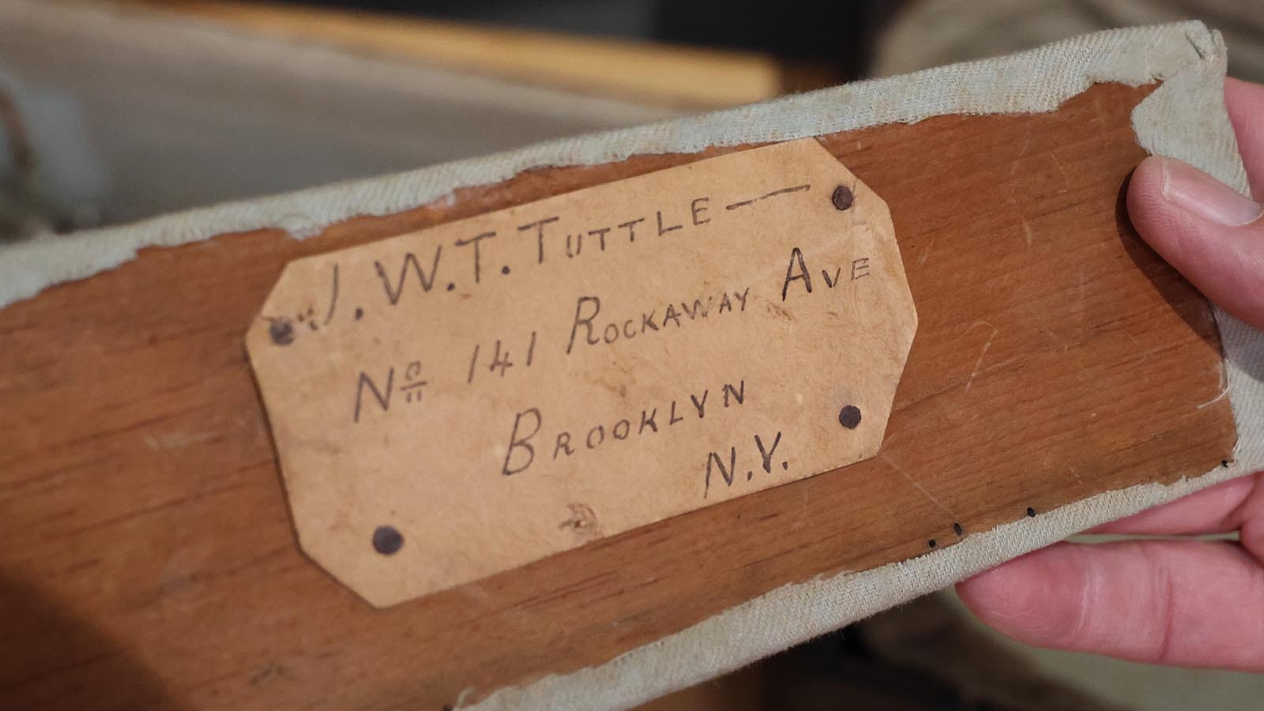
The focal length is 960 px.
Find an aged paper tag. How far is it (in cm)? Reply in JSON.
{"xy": [581, 367], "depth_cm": 13.5}
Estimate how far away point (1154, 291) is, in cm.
15.9
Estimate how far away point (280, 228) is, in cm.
13.1
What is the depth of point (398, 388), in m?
0.130
